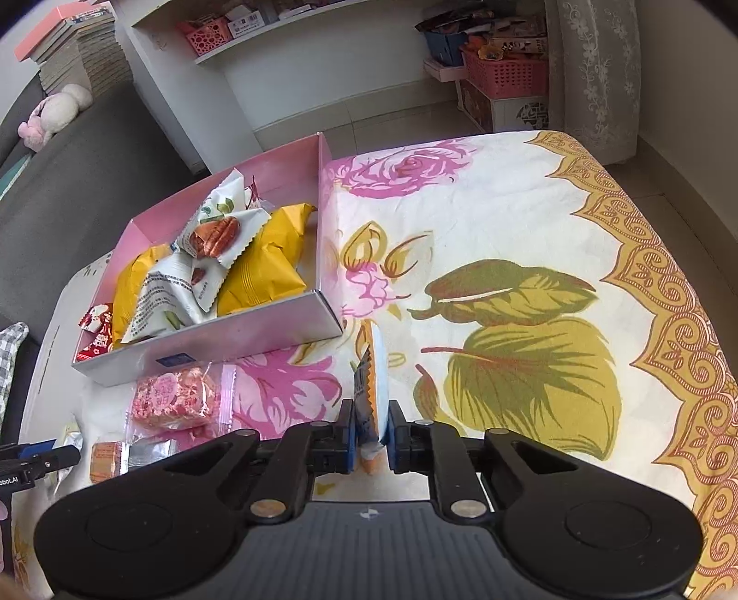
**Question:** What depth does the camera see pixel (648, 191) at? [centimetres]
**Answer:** roughly 57.1 centimetres

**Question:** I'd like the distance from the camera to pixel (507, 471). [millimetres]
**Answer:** roughly 69 millimetres

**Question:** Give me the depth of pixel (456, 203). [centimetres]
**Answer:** roughly 25.4 centimetres

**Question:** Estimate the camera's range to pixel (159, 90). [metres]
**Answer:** roughly 0.500 metres

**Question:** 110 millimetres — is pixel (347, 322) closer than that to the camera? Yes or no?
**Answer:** no

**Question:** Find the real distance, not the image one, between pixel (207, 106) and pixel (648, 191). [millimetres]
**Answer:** roughly 1135 millimetres

